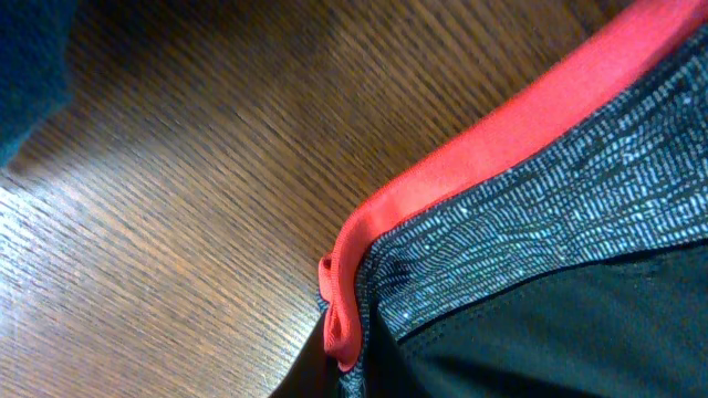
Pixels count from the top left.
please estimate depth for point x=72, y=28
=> As far as I can tell, point x=72, y=28 is 7.4 cm from the camera.
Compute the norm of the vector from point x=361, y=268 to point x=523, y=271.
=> A straight line from point x=361, y=268 to point x=523, y=271 would be 4.2 cm long.
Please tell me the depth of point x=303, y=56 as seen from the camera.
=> Along the camera's viewing axis, point x=303, y=56 is 7.7 cm out.
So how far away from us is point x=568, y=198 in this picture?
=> Seen from the camera, point x=568, y=198 lies at a depth of 8.1 cm.
